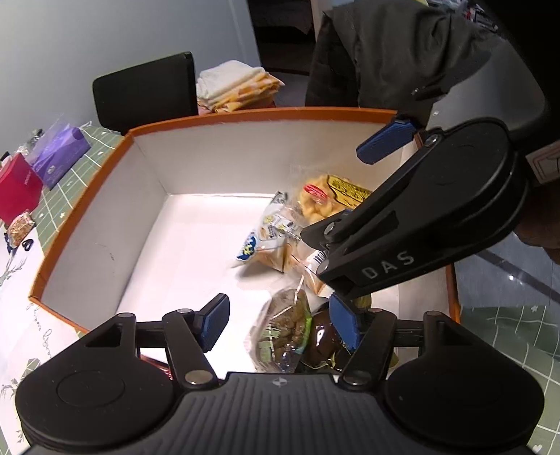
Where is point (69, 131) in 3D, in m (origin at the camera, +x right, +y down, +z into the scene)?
(-0.503, -0.236, 0.473)

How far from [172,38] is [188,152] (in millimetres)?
894

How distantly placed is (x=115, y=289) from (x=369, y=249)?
0.275m

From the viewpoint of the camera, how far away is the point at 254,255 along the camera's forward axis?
0.762 feet

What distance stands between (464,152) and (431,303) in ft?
0.324

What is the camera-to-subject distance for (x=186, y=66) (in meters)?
0.417

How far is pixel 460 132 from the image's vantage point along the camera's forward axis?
7.9cm

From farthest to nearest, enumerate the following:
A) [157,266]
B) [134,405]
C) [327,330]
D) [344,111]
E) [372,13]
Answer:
[372,13] → [157,266] → [344,111] → [327,330] → [134,405]

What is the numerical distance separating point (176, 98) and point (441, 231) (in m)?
0.543

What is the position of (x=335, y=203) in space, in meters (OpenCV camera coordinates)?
(0.044, -0.019, 0.209)

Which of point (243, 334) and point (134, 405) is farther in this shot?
point (243, 334)

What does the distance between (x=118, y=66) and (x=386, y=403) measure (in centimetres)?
106.3

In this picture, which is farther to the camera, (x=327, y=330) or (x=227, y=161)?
(x=227, y=161)

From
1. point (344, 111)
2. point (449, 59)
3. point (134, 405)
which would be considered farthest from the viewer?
point (449, 59)

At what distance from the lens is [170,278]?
27.1 centimetres

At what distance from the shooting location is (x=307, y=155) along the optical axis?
0.260 m

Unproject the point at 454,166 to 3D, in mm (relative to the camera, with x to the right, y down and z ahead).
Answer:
(55, -19, 71)

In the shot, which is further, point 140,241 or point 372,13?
point 372,13

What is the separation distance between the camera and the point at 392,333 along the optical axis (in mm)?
83

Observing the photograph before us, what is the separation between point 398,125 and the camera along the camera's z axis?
6.24 inches

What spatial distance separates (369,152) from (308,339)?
14.5cm

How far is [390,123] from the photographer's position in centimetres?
16.3

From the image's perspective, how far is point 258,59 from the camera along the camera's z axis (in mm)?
1192
